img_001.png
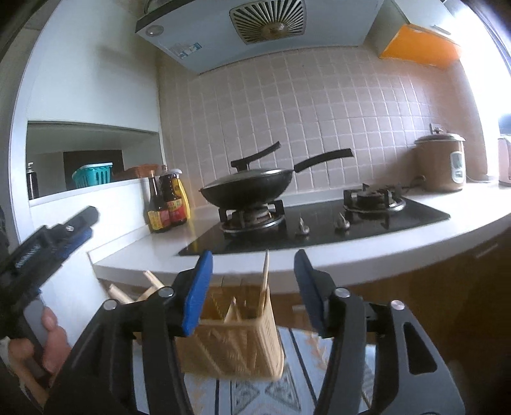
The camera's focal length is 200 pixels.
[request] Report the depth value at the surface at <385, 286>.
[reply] 30.8 cm.
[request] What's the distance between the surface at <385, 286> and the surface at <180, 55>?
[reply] Roughly 106.3 cm in a straight line.
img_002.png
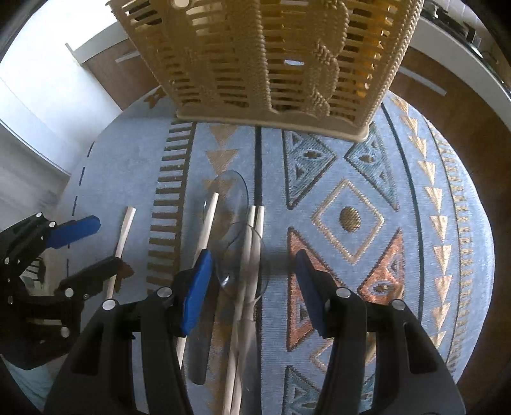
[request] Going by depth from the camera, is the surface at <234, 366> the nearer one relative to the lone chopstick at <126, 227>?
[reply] yes
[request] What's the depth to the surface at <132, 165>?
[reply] It's 16.9 cm away.
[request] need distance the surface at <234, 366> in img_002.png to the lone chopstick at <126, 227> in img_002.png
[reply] Roughly 14.5 cm.
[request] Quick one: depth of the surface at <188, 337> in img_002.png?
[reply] It's 11.7 cm away.
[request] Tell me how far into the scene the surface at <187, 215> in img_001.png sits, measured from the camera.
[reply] Looks like 93.2 cm.
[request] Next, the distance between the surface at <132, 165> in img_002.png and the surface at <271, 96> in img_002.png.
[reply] Estimated: 14.7 cm.
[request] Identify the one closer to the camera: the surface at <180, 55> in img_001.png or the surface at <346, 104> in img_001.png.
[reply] The surface at <180, 55> in img_001.png is nearer the lens.
